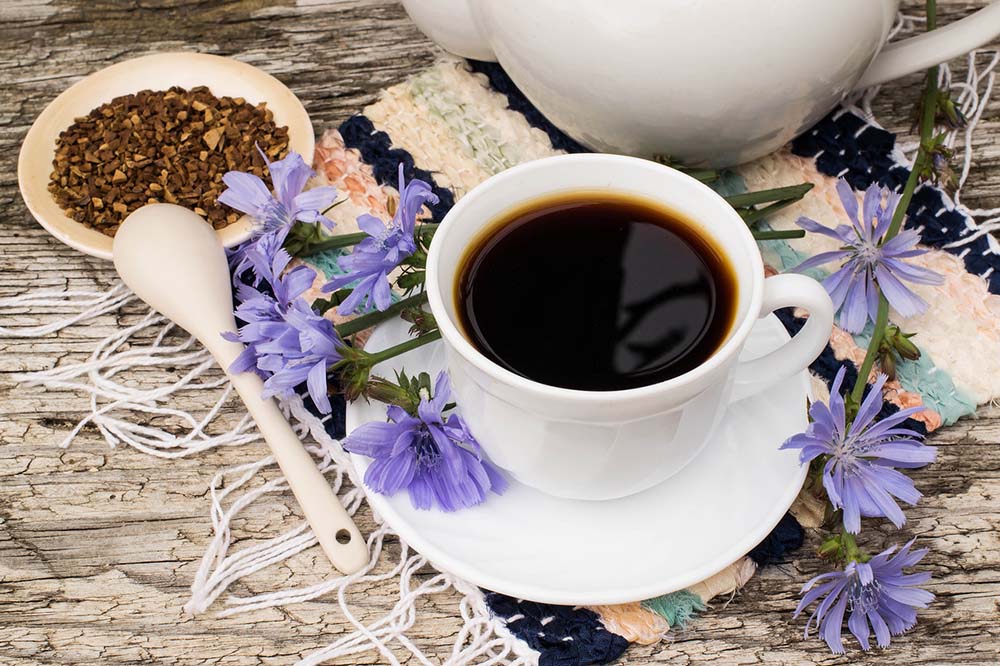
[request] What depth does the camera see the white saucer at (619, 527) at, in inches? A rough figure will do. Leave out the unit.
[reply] 17
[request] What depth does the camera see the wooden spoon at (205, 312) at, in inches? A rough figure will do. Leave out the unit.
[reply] 20
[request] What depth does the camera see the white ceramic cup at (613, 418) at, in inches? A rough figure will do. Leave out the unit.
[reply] 16
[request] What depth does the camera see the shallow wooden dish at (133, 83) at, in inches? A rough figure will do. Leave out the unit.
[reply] 23
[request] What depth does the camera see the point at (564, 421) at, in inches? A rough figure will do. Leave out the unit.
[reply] 16
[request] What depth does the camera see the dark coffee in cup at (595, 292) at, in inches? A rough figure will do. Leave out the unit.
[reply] 18
